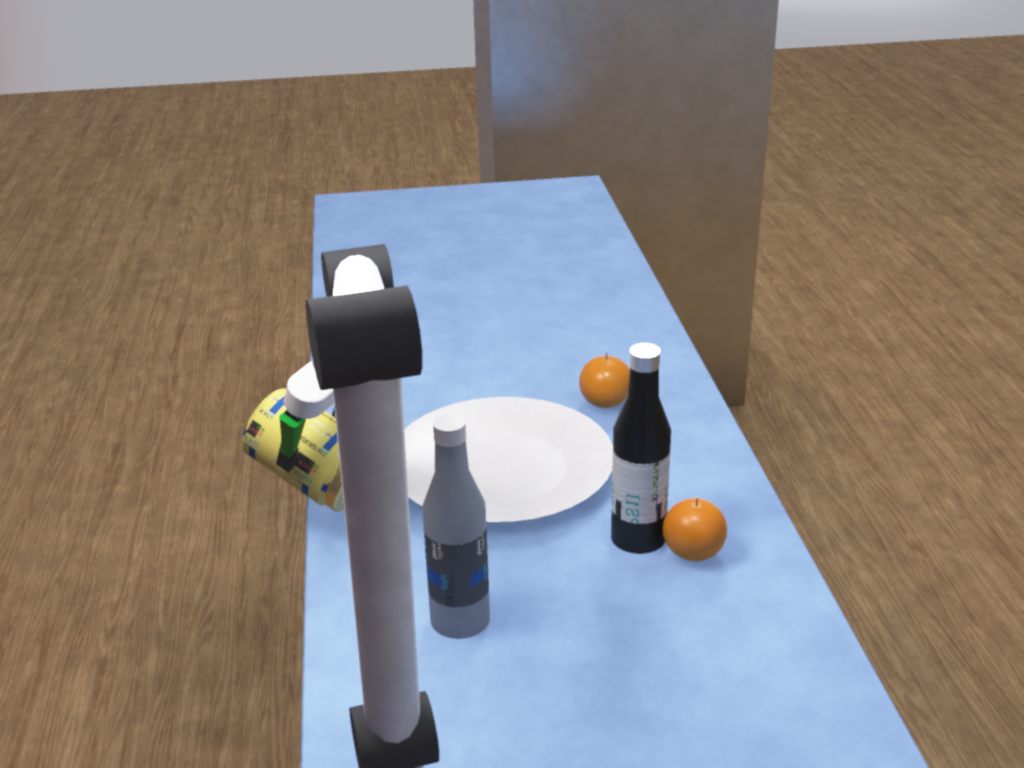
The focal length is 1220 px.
### What is the distance between the camera and the bottle near (455, 537)?
113.3 centimeters

### What is the distance between the camera and point (567, 456)?
146.1 centimeters

### What is the distance between the camera and the plate near (517, 455)?
146.7 centimeters

### What is the distance between the camera and point (447, 751)?
106.9 centimeters

